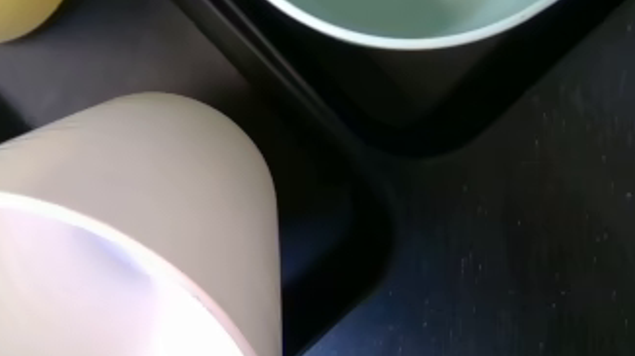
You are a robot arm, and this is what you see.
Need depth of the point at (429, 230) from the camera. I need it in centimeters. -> 19.2 centimetres
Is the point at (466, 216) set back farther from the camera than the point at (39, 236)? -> Yes
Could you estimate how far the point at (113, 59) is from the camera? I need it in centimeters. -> 18.7 centimetres
